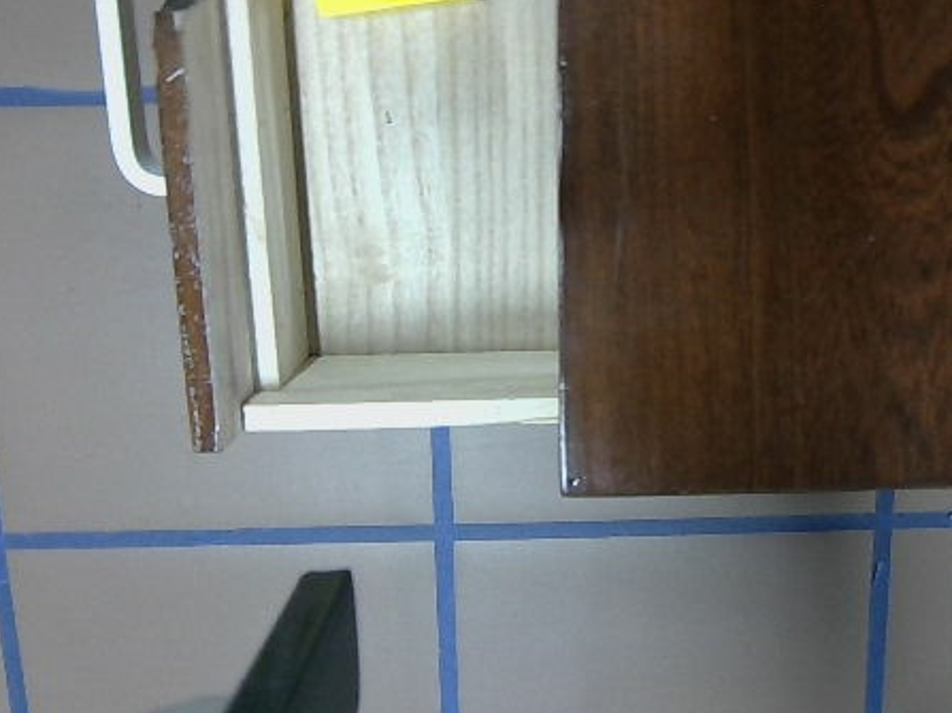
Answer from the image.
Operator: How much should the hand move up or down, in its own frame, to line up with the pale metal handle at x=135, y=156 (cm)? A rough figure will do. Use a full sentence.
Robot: In the gripper's frame, the vertical correction needed to align with the pale metal handle at x=135, y=156 is 6 cm up.
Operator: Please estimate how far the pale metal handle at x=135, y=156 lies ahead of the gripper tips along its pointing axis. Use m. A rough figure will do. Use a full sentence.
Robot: Moving straight along its axis, the tool tip reaches the level of the pale metal handle at x=135, y=156 after 0.19 m.
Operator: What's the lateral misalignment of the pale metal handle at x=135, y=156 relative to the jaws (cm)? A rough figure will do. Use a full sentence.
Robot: With respect to the gripper tips, the lateral displacement of the pale metal handle at x=135, y=156 is 17 cm to the left.
